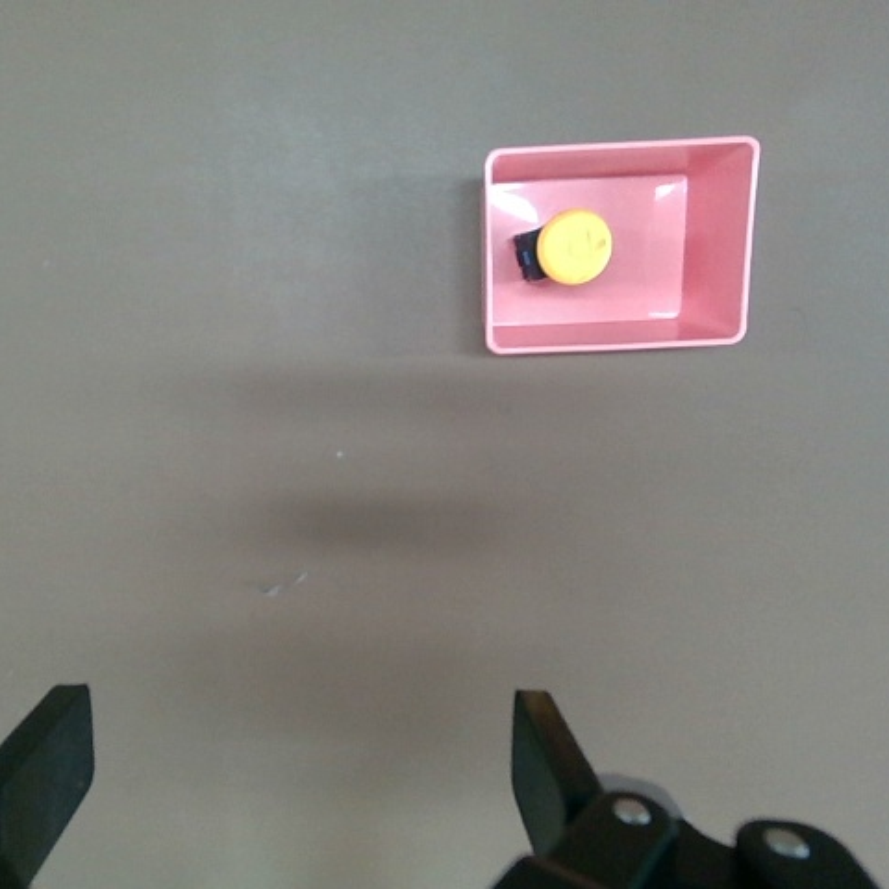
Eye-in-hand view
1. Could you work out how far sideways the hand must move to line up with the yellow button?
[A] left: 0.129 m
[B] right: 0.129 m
B
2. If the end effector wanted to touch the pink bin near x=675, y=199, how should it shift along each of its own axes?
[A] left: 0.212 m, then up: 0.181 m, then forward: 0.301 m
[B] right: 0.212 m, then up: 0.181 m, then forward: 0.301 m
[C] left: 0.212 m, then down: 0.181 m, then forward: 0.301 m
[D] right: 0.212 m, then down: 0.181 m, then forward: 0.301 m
B
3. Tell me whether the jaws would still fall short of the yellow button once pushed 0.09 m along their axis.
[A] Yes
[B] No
A
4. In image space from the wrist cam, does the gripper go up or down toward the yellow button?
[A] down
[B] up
B
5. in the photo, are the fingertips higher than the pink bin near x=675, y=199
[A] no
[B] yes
A
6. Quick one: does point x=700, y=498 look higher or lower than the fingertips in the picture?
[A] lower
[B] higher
B
